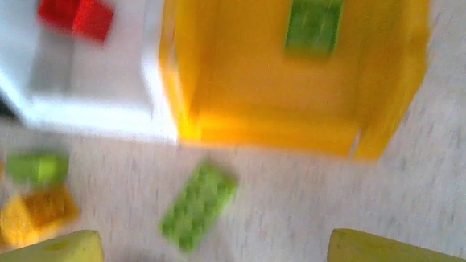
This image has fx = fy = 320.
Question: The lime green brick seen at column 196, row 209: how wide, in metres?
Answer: 0.032 m

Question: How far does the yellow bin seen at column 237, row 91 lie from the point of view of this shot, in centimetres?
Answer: 22.5 cm

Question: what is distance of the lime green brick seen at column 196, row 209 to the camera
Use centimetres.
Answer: 22.3 cm

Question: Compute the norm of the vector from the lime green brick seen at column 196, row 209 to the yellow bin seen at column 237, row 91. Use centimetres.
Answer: 8.9 cm

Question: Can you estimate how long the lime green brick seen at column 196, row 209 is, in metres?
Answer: 0.063 m

